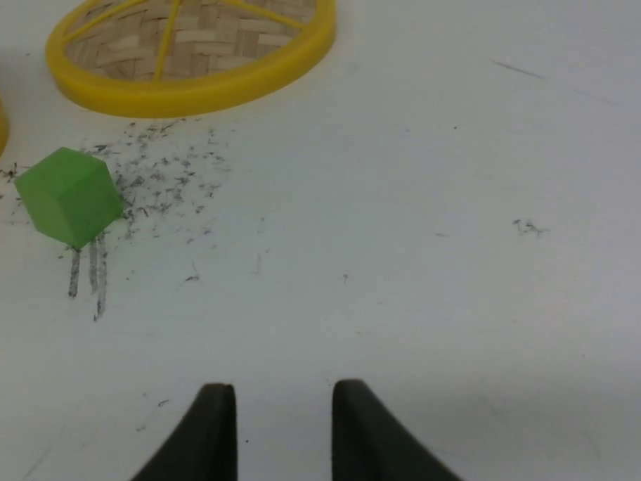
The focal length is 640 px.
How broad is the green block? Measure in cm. 4.9 cm
